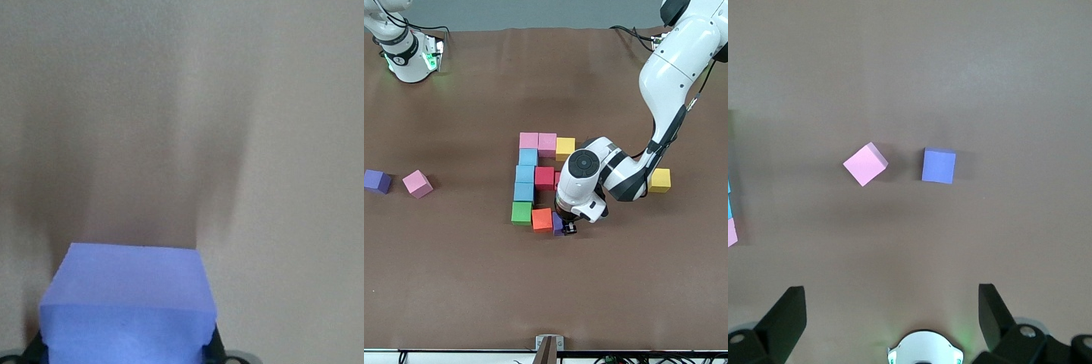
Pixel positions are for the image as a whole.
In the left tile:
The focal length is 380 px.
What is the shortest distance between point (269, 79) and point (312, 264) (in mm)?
96

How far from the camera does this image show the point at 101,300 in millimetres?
118

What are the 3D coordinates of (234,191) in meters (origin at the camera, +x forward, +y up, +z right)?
(0.179, -0.005, 0.024)

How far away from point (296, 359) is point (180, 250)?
9.8cm

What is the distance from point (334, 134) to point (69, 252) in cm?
13.3

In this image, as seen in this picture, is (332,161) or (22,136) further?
(332,161)

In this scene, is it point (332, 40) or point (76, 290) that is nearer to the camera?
point (76, 290)

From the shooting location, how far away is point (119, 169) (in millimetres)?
166

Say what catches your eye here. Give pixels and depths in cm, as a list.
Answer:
- purple block (128, 305): 11.8 cm

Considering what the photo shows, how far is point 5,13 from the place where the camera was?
14.4 centimetres

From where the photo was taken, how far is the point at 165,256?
0.540 feet

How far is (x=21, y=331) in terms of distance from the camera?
17.4cm

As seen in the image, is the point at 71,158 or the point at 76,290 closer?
the point at 76,290

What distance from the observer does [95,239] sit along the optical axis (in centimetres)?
17.1

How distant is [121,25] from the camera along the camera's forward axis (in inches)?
6.05

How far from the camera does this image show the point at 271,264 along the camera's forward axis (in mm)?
192

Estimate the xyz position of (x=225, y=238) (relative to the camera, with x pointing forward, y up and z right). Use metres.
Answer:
(0.184, -0.028, 0.021)

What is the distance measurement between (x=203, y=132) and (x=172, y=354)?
0.09 metres
